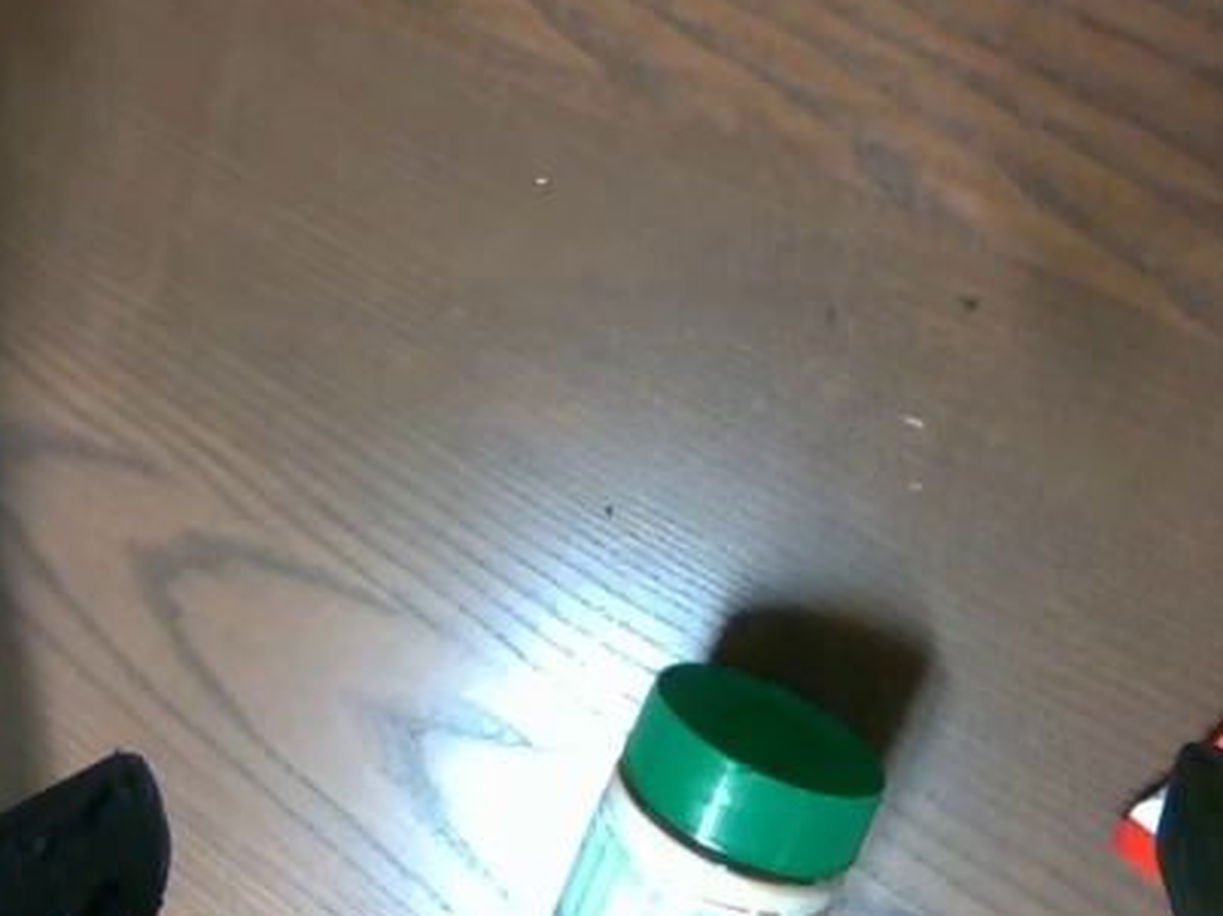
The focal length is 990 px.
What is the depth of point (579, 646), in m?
0.312
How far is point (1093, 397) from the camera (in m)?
0.265
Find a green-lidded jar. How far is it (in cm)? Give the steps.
Pixel: (737, 804)
Edges: (594, 816), (823, 915)
Span in pixels = √((823 - 594)² + (915 - 816)²) = 249 px
True span ≈ 6.1 cm
Depth = focal length · true span / span in pixels = 990 · 6.1 / 249 = 24.3 cm
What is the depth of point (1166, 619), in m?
0.263
